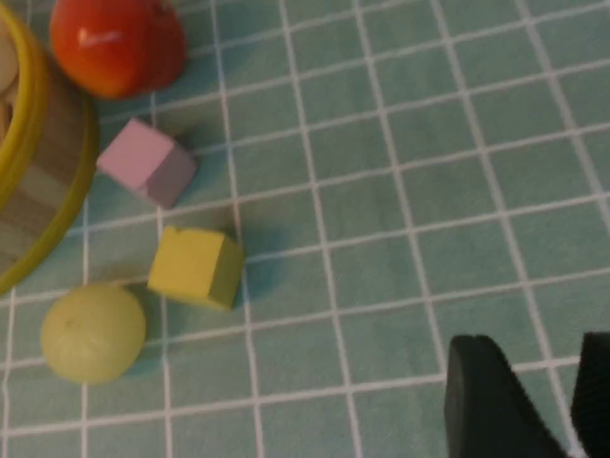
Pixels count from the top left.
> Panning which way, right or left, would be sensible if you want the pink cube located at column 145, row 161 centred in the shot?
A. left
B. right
A. left
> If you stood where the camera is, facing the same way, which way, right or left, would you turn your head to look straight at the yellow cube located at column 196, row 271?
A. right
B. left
B. left
